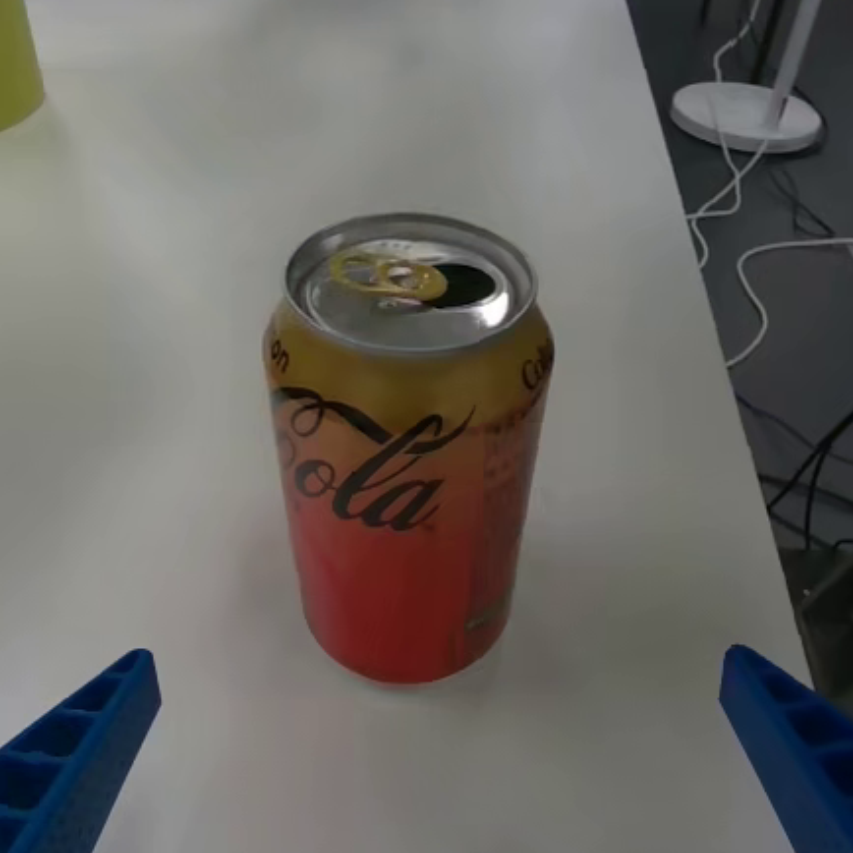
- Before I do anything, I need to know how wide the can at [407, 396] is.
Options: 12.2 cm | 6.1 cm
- 6.1 cm
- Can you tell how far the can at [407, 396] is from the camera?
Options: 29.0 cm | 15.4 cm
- 15.4 cm
